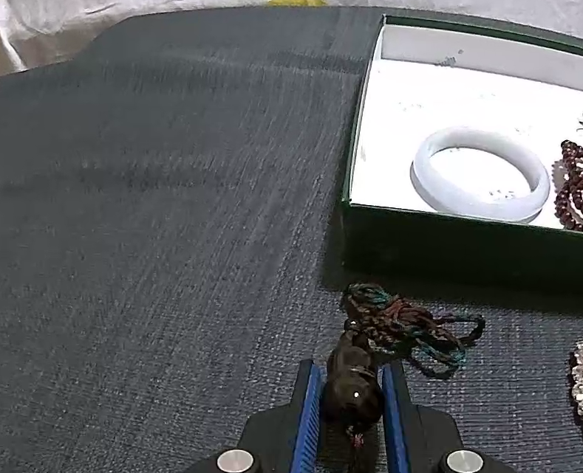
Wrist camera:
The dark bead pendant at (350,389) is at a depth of 10.8cm.
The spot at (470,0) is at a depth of 44.7cm.
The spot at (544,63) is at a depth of 28.0cm.
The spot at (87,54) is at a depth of 43.5cm.
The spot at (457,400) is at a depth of 13.6cm.
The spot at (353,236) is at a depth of 16.2cm.
